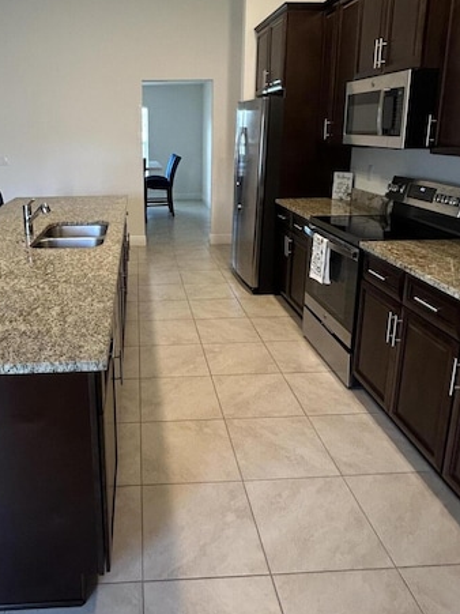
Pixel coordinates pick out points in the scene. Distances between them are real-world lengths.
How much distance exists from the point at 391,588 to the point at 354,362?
1.19 metres

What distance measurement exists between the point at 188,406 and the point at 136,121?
405cm

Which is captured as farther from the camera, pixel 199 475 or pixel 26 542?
pixel 199 475

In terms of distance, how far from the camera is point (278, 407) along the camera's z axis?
104 inches

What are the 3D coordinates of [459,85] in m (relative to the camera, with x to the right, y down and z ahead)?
(1.03, -1.03, 2.22)

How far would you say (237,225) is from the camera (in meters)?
4.49

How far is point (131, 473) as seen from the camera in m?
2.10

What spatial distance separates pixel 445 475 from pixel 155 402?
133 cm

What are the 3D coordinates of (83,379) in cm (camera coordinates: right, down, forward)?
(-41, 19, 129)

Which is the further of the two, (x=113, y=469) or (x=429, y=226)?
(x=429, y=226)

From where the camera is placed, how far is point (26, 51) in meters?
4.85

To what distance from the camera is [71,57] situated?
4.99 meters

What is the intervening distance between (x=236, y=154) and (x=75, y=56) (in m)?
2.50

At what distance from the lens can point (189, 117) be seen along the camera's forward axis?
342 inches

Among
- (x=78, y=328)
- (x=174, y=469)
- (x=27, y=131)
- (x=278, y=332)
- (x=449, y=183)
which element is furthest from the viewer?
(x=27, y=131)

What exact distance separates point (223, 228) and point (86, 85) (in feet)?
7.97

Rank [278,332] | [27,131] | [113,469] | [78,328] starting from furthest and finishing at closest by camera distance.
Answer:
1. [27,131]
2. [278,332]
3. [113,469]
4. [78,328]

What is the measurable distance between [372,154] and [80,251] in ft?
7.87

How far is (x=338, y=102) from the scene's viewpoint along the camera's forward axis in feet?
11.2

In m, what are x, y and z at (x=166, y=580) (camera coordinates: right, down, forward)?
(-0.23, 0.88, 1.67)

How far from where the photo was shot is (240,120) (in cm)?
417

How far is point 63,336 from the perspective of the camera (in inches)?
50.3
